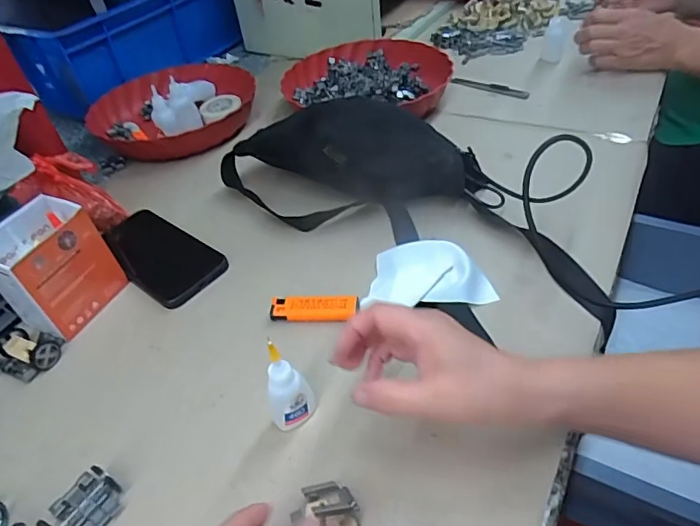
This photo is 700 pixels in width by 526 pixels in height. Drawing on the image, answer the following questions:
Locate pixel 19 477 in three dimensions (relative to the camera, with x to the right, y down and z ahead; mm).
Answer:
(-246, 160, 374)

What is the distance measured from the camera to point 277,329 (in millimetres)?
455

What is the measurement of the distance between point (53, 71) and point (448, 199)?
68.8 cm

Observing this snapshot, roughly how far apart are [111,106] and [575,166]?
2.217 feet

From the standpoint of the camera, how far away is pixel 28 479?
1.220 feet

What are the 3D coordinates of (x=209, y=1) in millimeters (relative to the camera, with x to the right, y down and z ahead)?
(-256, -477, 918)

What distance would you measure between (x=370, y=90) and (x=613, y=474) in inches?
21.55

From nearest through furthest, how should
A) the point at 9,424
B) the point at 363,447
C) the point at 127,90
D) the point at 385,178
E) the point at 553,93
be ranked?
the point at 363,447 < the point at 9,424 < the point at 385,178 < the point at 553,93 < the point at 127,90

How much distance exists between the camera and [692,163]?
73.8cm

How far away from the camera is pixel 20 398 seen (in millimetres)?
435

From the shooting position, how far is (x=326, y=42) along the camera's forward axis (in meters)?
0.900

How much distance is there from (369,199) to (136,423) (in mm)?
328

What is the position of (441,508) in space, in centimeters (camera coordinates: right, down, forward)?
(6.0, 15.9, 32.7)

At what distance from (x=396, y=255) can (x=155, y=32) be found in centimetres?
68.3

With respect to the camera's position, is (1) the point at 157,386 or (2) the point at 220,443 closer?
(2) the point at 220,443

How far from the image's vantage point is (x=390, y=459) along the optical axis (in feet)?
1.158

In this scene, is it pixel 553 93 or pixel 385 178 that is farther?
pixel 553 93

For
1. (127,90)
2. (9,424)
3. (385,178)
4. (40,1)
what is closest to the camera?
(9,424)

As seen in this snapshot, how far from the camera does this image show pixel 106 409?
41.6 centimetres

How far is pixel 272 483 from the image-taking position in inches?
13.87

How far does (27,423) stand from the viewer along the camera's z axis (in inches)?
16.30

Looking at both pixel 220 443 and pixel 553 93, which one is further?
pixel 553 93

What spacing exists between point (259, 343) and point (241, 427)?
0.272 ft
